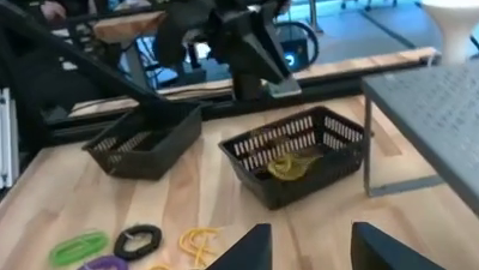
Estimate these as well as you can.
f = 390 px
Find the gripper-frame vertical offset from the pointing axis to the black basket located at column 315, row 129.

2.6 inches down

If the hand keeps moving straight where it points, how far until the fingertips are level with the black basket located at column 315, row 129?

roughly 16.6 inches

